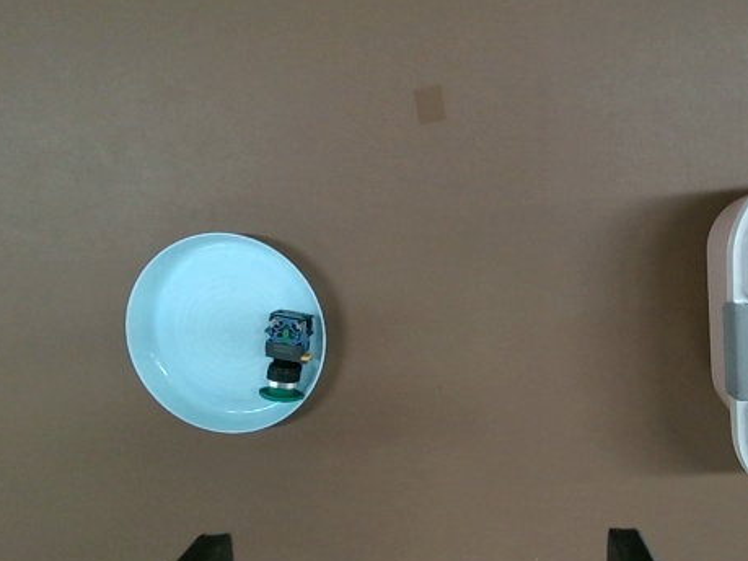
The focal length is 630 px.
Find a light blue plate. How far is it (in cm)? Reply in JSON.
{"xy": [204, 297], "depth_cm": 58.0}
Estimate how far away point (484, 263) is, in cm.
56.2
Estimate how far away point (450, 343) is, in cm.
57.5
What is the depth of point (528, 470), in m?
0.59
